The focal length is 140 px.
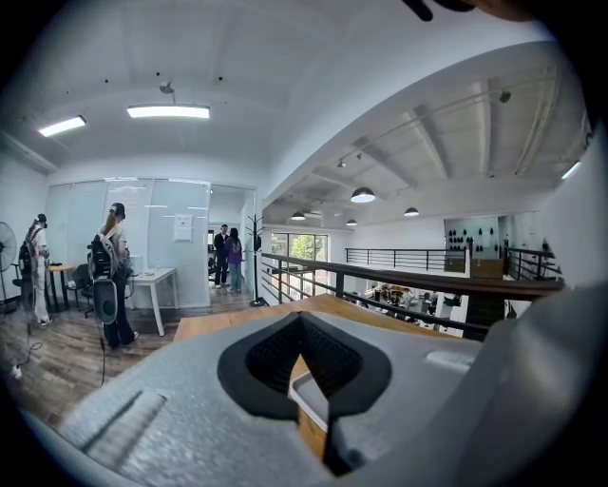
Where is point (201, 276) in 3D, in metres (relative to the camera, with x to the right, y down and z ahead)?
(-1.925, 0.659, 2.406)

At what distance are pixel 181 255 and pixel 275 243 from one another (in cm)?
462.8

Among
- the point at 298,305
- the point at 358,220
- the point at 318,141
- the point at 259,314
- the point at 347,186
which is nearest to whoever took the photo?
the point at 259,314

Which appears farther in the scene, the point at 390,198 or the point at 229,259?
the point at 390,198

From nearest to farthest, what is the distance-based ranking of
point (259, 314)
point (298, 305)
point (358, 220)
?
point (259, 314) < point (298, 305) < point (358, 220)

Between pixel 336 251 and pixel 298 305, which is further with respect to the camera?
pixel 336 251

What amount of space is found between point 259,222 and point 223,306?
1.899 m

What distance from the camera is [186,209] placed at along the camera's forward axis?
7.453 ft

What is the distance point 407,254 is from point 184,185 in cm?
780.3

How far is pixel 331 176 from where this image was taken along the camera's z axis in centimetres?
448.6

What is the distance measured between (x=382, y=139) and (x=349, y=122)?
2784 millimetres

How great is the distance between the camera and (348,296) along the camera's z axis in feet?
3.733

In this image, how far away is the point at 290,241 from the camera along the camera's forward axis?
22.986 feet

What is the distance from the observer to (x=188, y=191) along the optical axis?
7.478ft

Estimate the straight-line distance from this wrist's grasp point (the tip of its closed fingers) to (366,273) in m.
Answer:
1.001

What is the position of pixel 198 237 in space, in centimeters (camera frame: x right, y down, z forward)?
(-196.9, -9.1, 238.3)

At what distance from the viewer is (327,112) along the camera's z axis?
1280mm

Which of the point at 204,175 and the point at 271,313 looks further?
the point at 204,175

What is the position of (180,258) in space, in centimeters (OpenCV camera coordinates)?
(-228.1, 30.2, 221.2)

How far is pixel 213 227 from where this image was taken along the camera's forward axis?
5.090 meters

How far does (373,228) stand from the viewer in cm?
680.9

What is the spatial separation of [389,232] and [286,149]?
235.22 inches

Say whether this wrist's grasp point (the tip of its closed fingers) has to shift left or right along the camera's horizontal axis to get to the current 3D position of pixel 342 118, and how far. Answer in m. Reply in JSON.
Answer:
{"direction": "right", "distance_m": 0.369}

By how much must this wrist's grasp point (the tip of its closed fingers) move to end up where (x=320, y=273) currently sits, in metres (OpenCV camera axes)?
(1.061, 1.755, 8.018)

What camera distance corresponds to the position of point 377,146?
10.134 ft

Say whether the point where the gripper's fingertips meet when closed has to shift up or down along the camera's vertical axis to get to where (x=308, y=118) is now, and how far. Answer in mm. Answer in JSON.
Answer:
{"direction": "up", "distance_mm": 1767}

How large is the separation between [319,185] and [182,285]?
5240 millimetres
